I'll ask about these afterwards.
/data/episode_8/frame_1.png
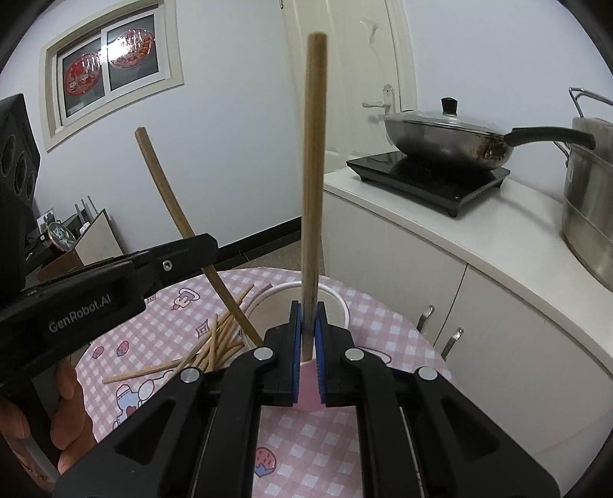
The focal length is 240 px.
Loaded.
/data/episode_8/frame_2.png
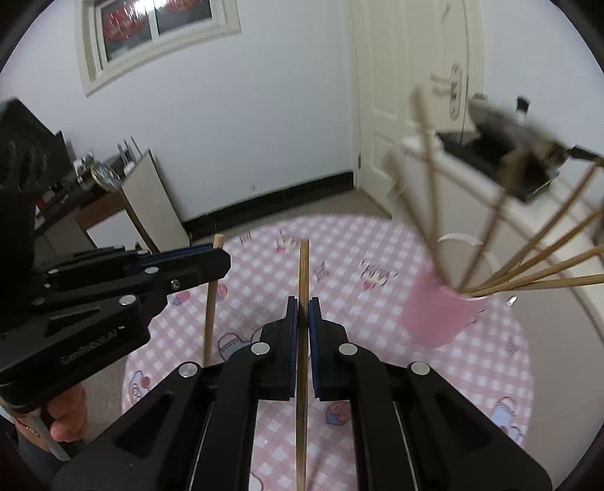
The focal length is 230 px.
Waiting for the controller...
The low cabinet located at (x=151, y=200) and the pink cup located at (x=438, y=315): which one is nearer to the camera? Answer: The closer one is the pink cup.
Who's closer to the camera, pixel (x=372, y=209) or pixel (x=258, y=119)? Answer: pixel (x=258, y=119)
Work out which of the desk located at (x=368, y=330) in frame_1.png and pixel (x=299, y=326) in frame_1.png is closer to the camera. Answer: Going with pixel (x=299, y=326) in frame_1.png.
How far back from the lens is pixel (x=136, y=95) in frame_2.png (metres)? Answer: The camera is 0.913 metres from pixel (x=136, y=95) in frame_2.png.
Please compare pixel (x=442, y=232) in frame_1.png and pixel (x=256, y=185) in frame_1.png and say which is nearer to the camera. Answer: Closer: pixel (x=442, y=232) in frame_1.png
